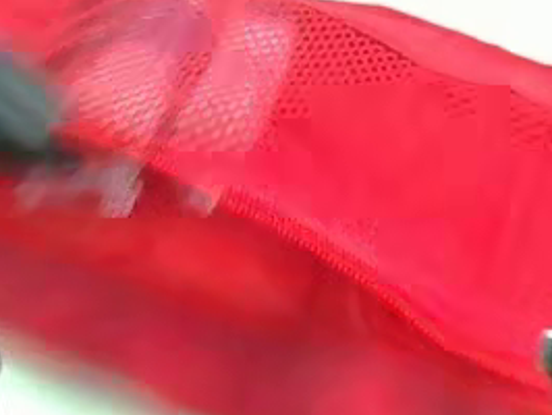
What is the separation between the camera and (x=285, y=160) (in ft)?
0.816

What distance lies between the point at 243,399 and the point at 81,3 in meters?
0.169

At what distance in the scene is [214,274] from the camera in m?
0.221

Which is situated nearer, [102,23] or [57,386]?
[57,386]

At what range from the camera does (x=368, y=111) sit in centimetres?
26.8

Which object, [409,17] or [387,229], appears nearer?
[387,229]

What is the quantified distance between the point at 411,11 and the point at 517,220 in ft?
0.385

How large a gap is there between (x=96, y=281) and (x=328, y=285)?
0.208ft

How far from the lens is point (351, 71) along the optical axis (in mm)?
278

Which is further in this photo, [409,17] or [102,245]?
[409,17]

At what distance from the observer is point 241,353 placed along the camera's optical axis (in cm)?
20.6

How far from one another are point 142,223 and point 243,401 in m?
0.063

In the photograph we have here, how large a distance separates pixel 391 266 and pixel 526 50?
0.125 metres

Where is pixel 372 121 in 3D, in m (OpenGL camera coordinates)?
(0.029, 0.027, -0.265)

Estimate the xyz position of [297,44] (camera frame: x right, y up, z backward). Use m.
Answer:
(0.006, 0.053, -0.278)

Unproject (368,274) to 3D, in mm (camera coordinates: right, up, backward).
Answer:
(24, -18, -220)

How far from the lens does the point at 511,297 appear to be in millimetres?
219

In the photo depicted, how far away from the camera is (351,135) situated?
10.23 inches

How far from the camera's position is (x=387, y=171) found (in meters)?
0.251

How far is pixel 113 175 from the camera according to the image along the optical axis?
23.0cm

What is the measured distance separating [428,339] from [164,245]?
7.6cm
